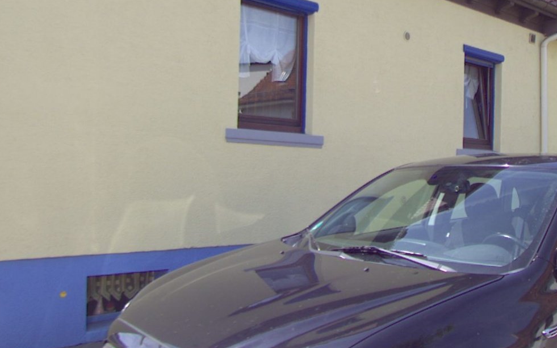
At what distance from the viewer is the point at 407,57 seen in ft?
22.2

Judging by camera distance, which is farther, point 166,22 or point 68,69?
point 166,22

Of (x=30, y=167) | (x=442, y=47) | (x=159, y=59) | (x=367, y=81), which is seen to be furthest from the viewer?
(x=442, y=47)

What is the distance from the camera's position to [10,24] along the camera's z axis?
4291 mm

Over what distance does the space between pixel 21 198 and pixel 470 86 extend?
6.13m

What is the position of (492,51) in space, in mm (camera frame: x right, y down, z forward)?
(3029, -1665, 7698)

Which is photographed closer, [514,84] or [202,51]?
[202,51]

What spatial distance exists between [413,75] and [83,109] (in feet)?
12.9

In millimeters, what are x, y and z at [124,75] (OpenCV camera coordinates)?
(-1259, -783, 4789)

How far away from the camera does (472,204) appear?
3.74 meters

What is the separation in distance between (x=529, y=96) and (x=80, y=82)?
660cm

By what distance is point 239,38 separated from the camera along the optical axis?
5.76m

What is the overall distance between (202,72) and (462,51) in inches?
153

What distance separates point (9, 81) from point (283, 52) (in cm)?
275

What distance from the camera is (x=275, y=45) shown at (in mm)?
5995

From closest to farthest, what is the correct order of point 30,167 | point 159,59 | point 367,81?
point 30,167
point 159,59
point 367,81

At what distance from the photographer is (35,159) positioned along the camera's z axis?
14.4ft

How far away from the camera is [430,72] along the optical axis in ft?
22.9

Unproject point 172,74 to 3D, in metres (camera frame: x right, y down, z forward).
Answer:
(-0.91, -0.83, 5.01)

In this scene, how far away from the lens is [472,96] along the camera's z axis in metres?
7.68

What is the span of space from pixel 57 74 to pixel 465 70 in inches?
202

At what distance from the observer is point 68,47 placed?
14.8 ft

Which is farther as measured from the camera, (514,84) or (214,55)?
(514,84)
